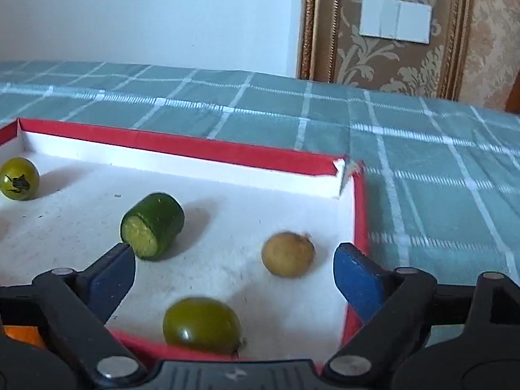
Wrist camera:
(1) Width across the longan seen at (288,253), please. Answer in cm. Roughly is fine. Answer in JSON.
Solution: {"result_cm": 3}
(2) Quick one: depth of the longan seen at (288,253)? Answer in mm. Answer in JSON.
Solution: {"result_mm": 215}
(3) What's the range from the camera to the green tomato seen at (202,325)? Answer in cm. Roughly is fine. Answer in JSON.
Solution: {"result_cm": 16}
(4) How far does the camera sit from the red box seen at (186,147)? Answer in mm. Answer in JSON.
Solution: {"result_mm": 317}
